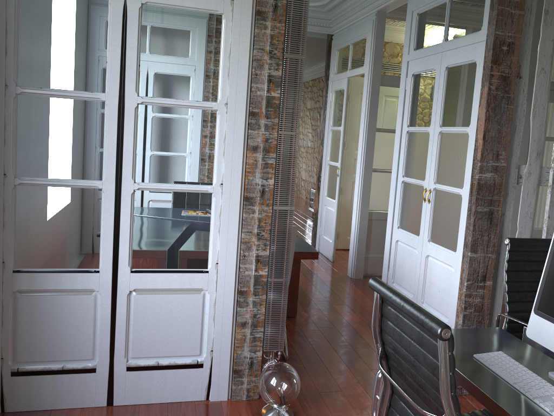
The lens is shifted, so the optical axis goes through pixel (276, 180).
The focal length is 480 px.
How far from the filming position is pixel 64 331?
2427mm

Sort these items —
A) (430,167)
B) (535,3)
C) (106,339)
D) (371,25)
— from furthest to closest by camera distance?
1. (371,25)
2. (430,167)
3. (535,3)
4. (106,339)

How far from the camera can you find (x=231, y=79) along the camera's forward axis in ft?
8.06

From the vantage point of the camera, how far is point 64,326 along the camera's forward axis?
7.96ft

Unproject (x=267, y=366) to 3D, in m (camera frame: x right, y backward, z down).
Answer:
(-0.05, -2.49, 0.97)

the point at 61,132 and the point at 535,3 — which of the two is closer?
the point at 61,132

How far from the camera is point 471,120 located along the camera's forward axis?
3255 mm

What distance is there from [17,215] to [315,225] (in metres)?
4.55

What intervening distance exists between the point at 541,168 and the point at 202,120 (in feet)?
6.69

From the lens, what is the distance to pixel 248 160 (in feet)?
8.23

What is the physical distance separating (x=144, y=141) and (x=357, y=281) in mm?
3263

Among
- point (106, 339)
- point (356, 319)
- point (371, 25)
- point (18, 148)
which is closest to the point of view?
point (18, 148)

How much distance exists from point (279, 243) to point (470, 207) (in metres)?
1.14

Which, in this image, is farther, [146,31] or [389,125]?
[389,125]

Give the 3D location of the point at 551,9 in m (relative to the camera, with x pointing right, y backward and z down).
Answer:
(1.59, -2.77, -0.99)

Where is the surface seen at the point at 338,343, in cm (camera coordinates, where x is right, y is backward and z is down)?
(45, -348, 118)

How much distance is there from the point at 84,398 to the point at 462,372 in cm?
190

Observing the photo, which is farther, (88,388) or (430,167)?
(430,167)

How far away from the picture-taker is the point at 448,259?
344 cm

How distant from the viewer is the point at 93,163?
93.5 inches

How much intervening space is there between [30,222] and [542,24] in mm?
2983

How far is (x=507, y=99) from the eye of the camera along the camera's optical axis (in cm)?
272

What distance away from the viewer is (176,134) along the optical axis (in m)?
2.45
